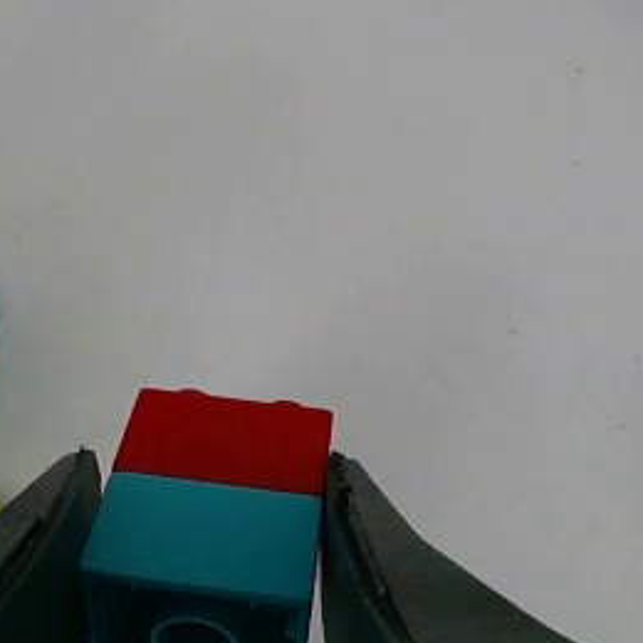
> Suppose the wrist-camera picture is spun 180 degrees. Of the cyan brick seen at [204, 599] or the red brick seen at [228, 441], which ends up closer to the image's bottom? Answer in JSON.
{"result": "the red brick"}
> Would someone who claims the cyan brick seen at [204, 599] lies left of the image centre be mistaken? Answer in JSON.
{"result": "no"}
